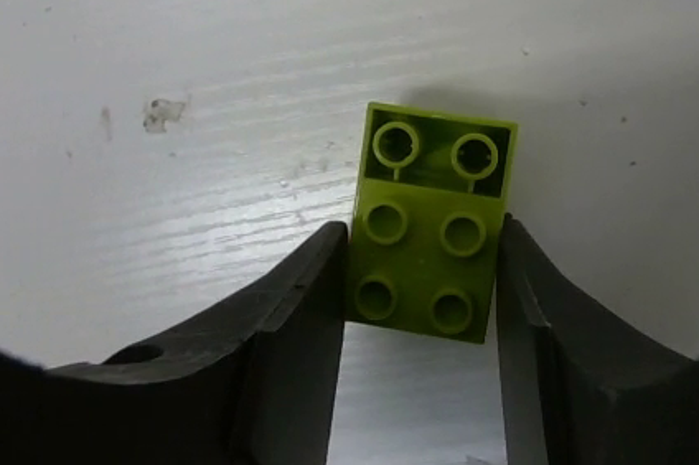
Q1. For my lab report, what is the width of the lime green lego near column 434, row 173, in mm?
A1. About 30 millimetres, judging by the image.

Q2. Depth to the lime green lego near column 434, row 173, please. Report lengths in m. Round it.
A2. Estimated at 0.14 metres.

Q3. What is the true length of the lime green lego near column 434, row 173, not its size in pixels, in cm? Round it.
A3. I'd guess 5 centimetres.

